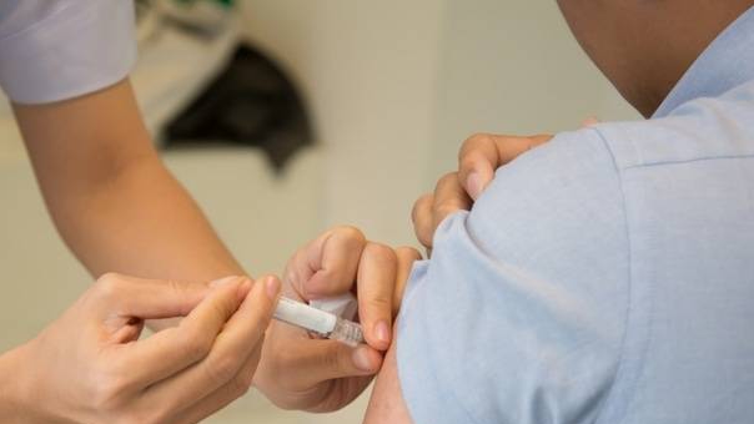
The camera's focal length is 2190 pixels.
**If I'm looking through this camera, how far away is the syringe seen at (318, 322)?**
4.7 feet

